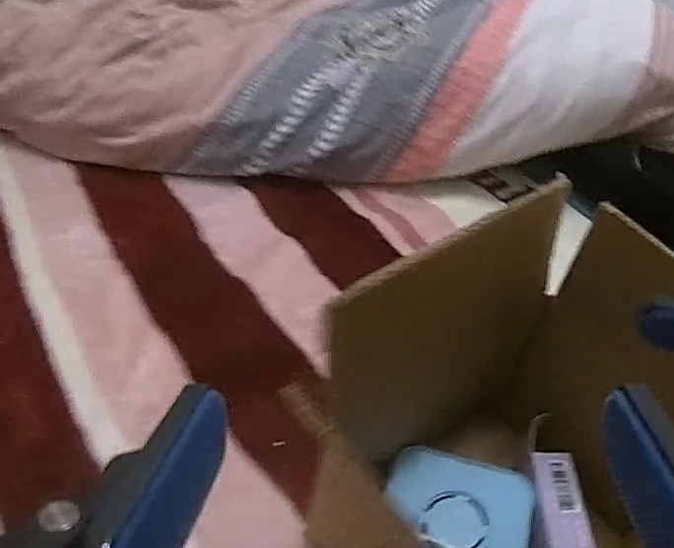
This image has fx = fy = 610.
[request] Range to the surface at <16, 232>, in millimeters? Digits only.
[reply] 463
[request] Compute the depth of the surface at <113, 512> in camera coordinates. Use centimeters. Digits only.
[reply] 8.4
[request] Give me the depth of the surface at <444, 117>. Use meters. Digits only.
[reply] 0.532
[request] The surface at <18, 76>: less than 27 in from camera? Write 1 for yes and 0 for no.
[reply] 1
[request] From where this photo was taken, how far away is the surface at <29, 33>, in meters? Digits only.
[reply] 0.519
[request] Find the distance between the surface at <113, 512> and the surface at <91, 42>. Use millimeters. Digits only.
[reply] 547
